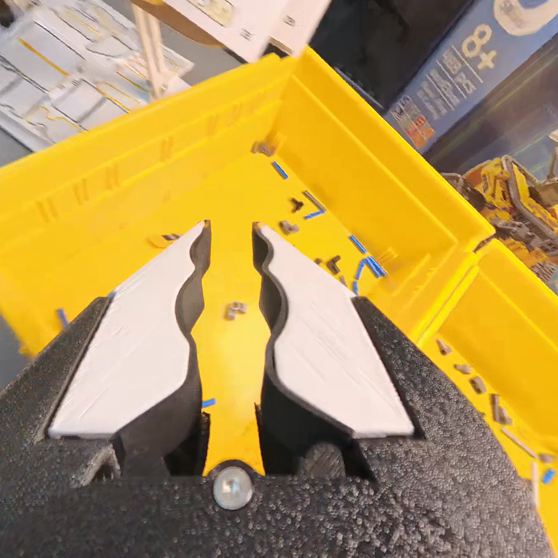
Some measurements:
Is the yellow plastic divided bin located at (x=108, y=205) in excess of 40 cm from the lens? No
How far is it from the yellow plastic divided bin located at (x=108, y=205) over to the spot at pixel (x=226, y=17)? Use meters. 0.151 m
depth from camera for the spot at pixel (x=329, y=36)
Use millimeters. 1638 mm
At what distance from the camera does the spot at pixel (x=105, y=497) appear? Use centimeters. 4.9 cm
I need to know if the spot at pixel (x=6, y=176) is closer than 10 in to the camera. Yes
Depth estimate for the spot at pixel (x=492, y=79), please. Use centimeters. 27.8 cm
